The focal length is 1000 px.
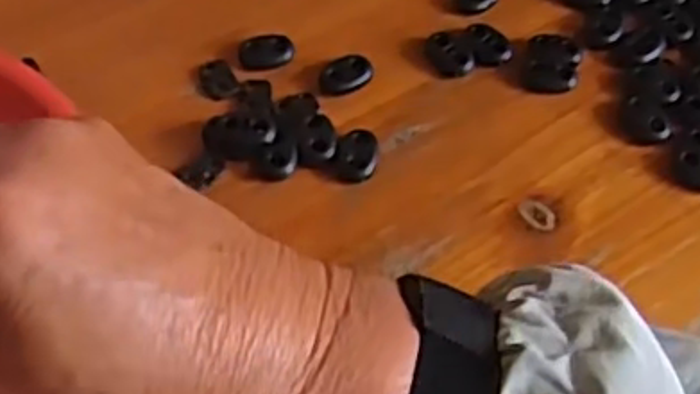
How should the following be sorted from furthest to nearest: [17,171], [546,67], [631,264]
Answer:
[546,67] > [631,264] > [17,171]

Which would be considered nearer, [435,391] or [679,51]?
[435,391]

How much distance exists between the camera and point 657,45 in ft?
1.322

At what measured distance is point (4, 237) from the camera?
0.212 metres

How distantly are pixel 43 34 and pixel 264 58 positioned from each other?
0.091 metres

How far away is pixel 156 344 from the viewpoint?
0.226 metres

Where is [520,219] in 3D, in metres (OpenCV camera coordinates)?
(0.062, 0.008, 0.368)

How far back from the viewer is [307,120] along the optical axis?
37.8cm

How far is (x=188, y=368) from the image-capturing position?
229 mm

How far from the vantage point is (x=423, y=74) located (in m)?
0.399

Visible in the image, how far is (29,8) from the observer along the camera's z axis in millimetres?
408

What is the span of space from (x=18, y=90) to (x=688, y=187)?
248mm

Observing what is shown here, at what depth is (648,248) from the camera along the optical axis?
363 millimetres

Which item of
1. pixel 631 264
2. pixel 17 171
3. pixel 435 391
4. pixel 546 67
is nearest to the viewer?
pixel 17 171

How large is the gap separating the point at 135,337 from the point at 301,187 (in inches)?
6.00

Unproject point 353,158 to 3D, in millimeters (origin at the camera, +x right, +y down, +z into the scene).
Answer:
(1, -14, 370)

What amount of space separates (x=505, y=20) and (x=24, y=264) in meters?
0.253

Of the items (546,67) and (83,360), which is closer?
(83,360)

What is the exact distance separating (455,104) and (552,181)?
0.048m

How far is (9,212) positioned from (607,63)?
264 mm

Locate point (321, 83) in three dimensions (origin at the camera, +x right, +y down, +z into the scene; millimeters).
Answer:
(-11, -45, 392)

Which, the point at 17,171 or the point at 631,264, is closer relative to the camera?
the point at 17,171

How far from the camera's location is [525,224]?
0.367m
